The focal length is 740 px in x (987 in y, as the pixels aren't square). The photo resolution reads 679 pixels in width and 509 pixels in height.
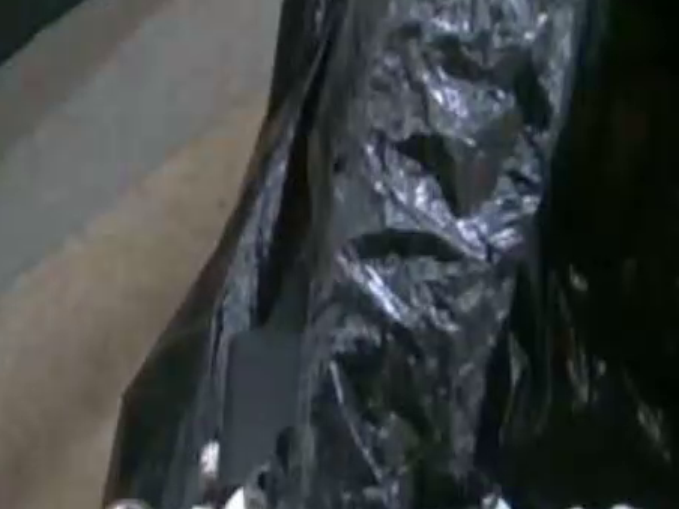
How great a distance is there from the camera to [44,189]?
472mm

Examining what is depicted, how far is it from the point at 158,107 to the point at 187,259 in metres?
0.083

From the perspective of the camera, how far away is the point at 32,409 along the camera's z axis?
453 mm

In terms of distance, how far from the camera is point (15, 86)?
0.414 metres

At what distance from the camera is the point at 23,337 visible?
0.476m

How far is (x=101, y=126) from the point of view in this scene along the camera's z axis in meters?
0.482

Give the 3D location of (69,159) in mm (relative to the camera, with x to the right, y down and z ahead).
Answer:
(-179, -47, 475)

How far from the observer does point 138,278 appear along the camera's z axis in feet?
1.670

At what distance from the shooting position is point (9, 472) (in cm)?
43.2

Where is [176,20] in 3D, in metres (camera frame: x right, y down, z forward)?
(-0.108, -0.115, 0.480)

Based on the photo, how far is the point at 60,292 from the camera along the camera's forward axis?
0.496m

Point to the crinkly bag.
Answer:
(413,204)
